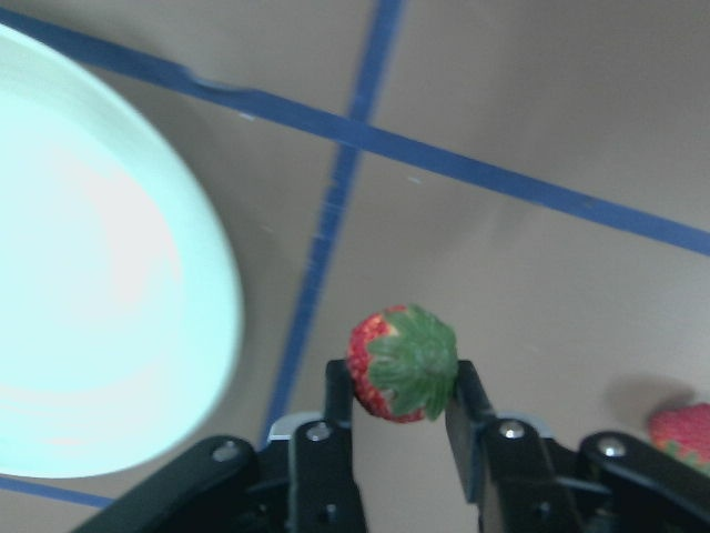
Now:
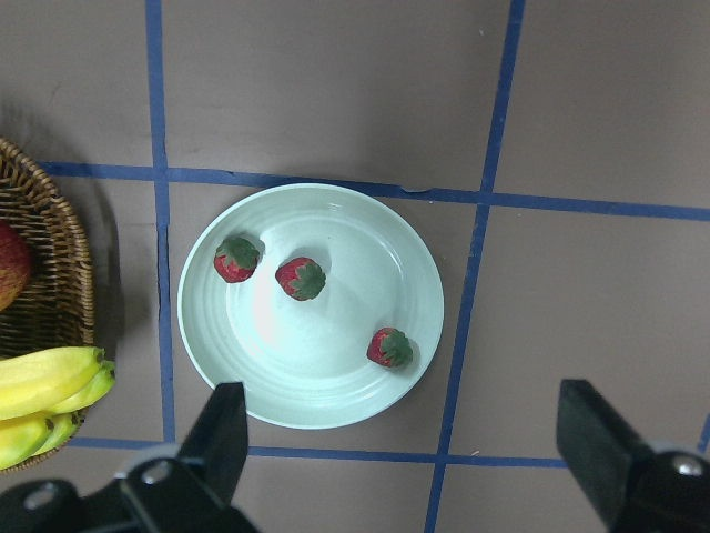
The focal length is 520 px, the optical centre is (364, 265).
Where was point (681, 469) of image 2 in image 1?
on the gripper
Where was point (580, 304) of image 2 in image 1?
[492, 355]
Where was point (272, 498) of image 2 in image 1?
out of view
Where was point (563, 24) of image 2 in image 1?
out of view
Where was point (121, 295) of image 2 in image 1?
out of view
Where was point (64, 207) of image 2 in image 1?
out of view
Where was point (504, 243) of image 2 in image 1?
[378, 227]
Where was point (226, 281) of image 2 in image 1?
out of view
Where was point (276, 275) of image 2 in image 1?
out of view
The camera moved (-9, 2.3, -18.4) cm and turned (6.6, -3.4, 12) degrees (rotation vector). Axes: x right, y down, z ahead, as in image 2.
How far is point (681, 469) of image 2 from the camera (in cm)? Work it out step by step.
Match in image 1: it moves with the camera, so can't triangulate
Depth ≈ 9.6 cm
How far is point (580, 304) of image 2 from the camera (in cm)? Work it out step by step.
Match in image 1: (492, 355)
Lens distortion: small
Corrected for the turn = (492, 355) rotated by (-6.6, 3.4, -12) degrees = (552, 386)
Shift in y = 386 - 304 = 82 px
Pixels from centre = 386 - 265 = 121 px
Depth = (focal length * move down - pixels from centre * move ahead) / shift = (520 * 2.3 - 121 * (-18.4)) / 82 = (1196 - (-2226.4)) / 82 = 3422.4 / 82 = 41.7 cm
